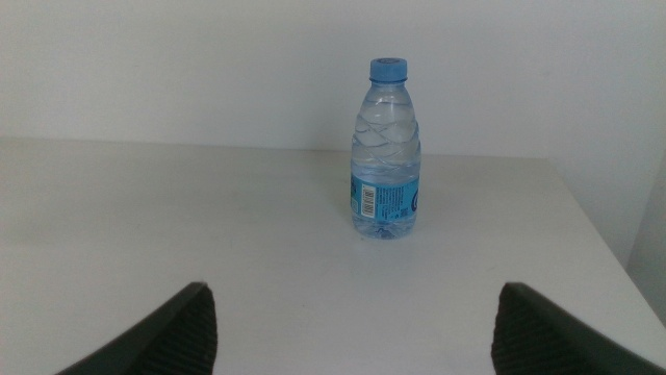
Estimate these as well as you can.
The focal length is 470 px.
- Check whether the width of the bottle is under 5.1 in. Yes or no?
- yes
- Give me the longest visible dimension of the bottle. Round it. Tell me briefly.
- I'd put the bottle at 6 in.
- What distance separates the bottle from the camera? Round it. Tell me briefly.
- Approximately 16 in.
